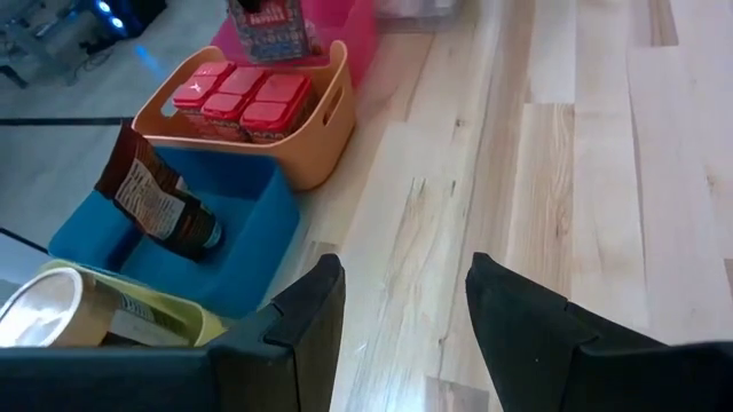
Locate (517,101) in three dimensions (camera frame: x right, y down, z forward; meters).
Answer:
(0.145, -0.106, 0.363)

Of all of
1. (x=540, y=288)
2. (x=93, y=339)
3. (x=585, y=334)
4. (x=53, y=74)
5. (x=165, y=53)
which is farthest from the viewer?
(x=53, y=74)

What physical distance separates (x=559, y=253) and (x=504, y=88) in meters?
0.191

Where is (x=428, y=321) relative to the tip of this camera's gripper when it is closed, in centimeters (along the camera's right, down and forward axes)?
(3.2, 6.0, 15.5)

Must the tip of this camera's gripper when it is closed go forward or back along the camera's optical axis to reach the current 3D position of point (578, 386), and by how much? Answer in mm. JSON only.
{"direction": "back", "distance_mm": 52}

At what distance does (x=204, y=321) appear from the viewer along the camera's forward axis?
0.235 meters

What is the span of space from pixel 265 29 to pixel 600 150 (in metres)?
0.318

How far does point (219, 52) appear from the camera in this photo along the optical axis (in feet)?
1.430

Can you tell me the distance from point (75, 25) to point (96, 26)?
154mm

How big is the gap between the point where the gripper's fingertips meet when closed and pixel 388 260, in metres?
0.192

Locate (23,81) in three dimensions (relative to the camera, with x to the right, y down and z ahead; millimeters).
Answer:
(-2885, -1068, 3069)

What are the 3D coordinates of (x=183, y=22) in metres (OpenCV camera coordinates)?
(-1.514, -1.530, 2.998)

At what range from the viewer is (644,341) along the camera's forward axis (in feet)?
0.193

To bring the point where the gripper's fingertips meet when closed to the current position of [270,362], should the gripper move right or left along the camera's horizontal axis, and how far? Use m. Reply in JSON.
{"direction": "left", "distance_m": 0.023}

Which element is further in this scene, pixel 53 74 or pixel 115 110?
pixel 53 74

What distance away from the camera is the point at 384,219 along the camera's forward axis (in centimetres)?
32.4

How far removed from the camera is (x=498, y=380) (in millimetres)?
85

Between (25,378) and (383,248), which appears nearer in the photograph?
(25,378)

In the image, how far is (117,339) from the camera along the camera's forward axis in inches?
9.13

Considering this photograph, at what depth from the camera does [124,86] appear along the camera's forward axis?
8.407 feet

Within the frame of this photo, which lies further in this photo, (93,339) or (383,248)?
(383,248)

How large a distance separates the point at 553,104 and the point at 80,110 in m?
3.116

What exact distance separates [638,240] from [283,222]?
26.9cm

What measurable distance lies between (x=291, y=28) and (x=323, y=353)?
0.338m

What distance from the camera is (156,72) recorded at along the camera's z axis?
2560mm

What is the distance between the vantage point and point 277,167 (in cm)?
30.4

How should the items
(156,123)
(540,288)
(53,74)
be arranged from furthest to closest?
(53,74) → (156,123) → (540,288)
